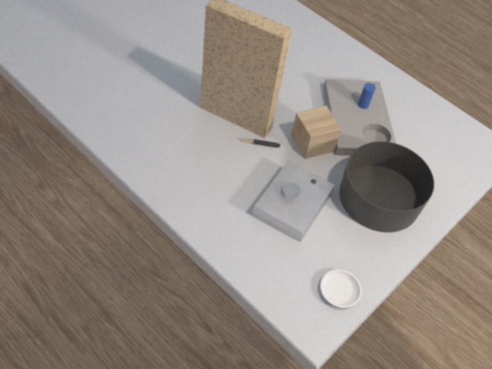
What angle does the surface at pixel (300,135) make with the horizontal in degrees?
90
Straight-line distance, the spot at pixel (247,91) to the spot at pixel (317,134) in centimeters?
11.9
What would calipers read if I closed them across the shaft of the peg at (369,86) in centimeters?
1.9
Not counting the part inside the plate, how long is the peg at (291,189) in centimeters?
0.7
